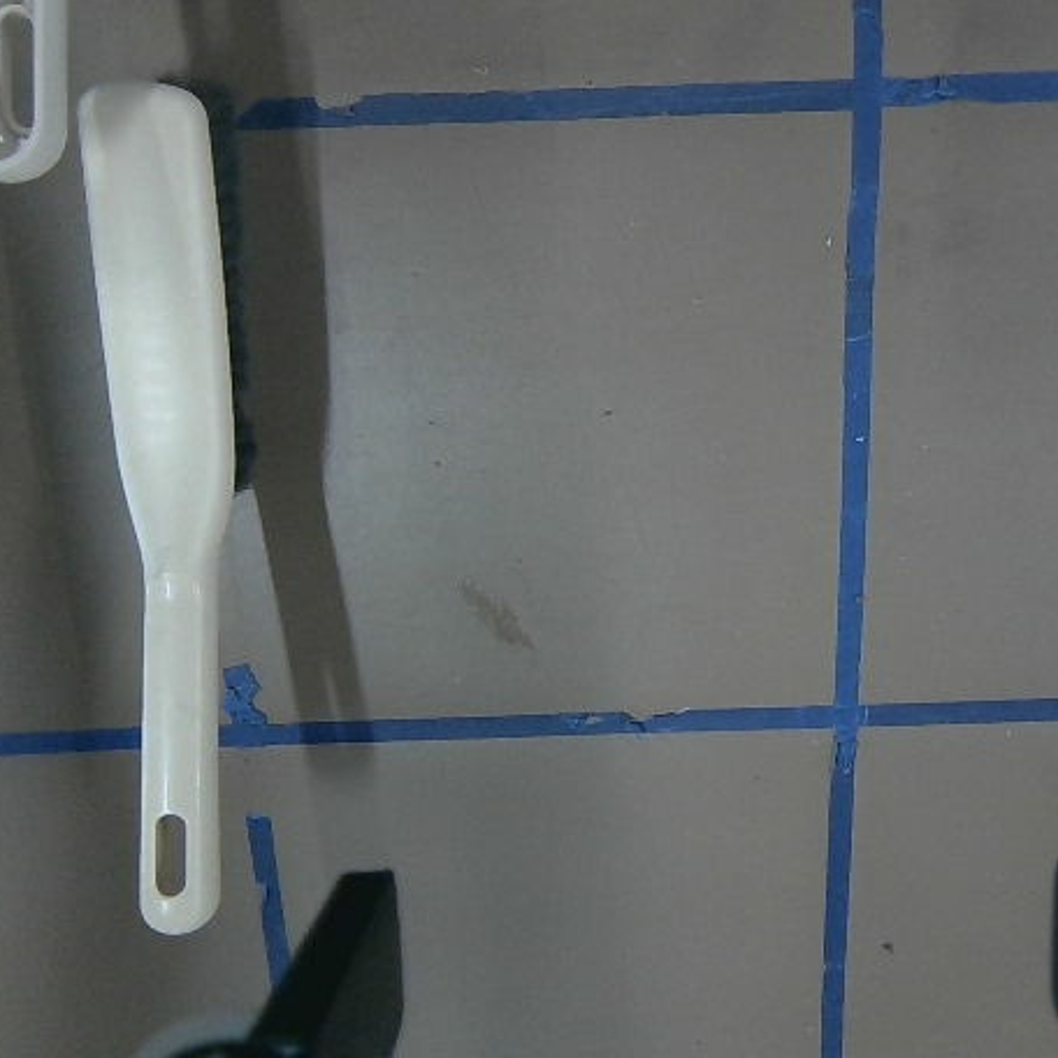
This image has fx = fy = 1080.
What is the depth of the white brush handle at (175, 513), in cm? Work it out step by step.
Actual size ≈ 26.7 cm
Edge pixels: (142, 85), (207, 920)
Apparent size = √((207 − 142)² + (920 − 85)²) = 838 px
Depth = focal length × actual size / apparent size = 1080 × 26.7 / 838 = 34.4 cm
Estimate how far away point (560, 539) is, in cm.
41.8
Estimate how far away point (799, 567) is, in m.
0.42
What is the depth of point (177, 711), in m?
0.35
